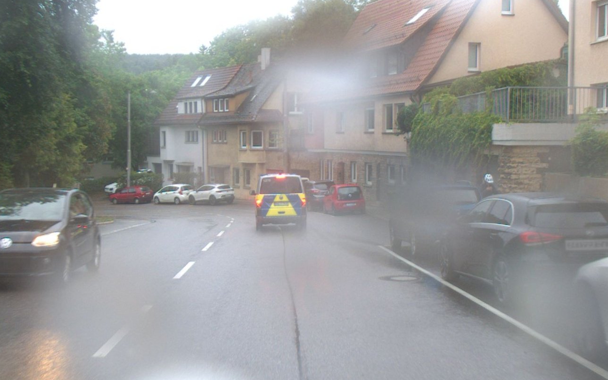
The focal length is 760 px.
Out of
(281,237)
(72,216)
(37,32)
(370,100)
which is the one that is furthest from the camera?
(370,100)

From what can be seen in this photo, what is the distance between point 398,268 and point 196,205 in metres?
44.5

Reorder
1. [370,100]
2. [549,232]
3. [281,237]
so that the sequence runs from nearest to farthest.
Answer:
[549,232] < [281,237] < [370,100]

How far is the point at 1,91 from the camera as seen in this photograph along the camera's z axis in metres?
18.2

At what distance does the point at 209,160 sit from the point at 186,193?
17.2 ft

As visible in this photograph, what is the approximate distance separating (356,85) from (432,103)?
15479mm

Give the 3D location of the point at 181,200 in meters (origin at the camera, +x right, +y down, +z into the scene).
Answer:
(-9.77, 0.80, 60.12)

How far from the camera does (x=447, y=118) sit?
26.9 m

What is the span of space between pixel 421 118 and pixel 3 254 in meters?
23.2

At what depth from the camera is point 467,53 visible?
37820mm

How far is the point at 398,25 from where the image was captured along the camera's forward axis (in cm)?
4396

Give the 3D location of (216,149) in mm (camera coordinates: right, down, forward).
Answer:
(-7365, -3248, 63426)

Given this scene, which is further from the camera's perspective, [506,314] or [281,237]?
[281,237]

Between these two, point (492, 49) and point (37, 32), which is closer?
point (37, 32)

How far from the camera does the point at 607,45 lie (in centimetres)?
2691

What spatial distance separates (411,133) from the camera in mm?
32842

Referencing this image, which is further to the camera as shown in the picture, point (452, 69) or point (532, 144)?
point (452, 69)

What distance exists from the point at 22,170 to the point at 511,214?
20.6 metres

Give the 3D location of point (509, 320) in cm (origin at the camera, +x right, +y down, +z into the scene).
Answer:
(244, 148, 922)

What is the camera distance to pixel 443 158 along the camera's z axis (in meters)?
28.0

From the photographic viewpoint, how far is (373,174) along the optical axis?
4370 cm

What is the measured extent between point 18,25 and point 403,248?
11.5 m

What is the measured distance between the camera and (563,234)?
961cm
